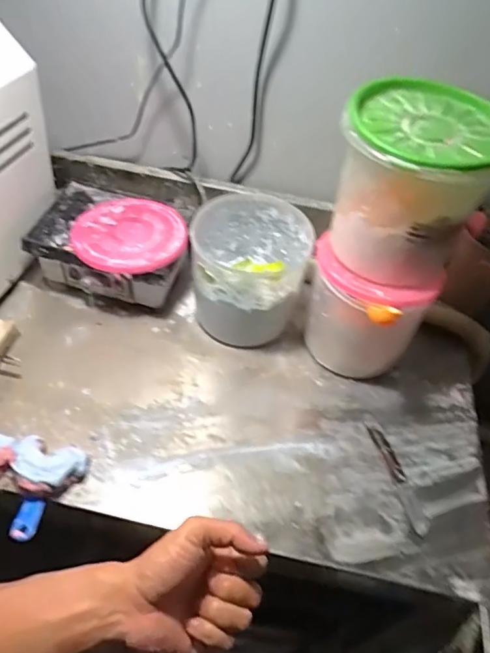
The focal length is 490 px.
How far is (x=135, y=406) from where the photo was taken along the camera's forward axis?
0.62 m

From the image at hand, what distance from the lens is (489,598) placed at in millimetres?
514

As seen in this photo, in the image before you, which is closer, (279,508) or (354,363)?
(279,508)

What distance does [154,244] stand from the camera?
66.8cm

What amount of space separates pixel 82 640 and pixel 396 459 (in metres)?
0.40

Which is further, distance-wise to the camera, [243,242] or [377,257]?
[243,242]

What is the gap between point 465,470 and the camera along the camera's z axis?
0.60 metres

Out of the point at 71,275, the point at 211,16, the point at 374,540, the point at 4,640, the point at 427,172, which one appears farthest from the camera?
the point at 71,275

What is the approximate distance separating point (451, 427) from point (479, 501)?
9.8 centimetres

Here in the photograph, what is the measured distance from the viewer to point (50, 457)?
0.54 m

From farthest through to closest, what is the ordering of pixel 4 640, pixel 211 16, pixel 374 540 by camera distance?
pixel 211 16 → pixel 374 540 → pixel 4 640

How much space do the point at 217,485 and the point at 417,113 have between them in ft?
1.52

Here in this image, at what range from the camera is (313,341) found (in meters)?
0.67

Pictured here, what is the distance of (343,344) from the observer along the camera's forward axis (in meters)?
0.64

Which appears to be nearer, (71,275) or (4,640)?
(4,640)

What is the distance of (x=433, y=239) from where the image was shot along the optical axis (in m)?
0.51

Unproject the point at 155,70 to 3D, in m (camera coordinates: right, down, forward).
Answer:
(-0.114, -0.325, 0.624)

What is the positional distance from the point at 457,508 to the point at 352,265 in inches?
12.12

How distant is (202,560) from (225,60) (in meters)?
0.65

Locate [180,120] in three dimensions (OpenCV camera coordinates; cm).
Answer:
(-9.4, -29.7, 70.9)

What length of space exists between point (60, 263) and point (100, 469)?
29.4 centimetres

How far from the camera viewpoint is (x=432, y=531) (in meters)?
0.55

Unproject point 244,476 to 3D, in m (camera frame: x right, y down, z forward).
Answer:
(0.000, 0.178, 0.582)
